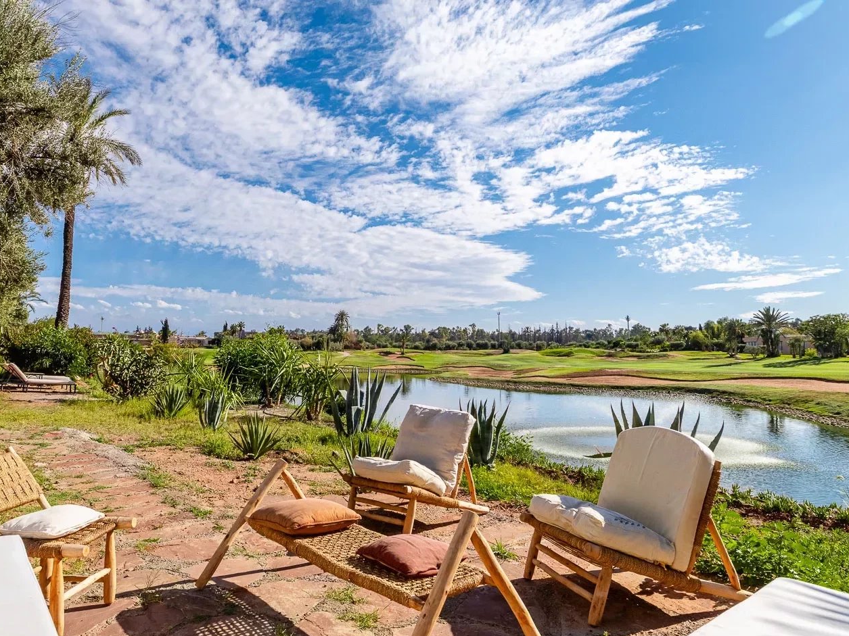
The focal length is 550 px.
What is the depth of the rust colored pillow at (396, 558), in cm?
231.2
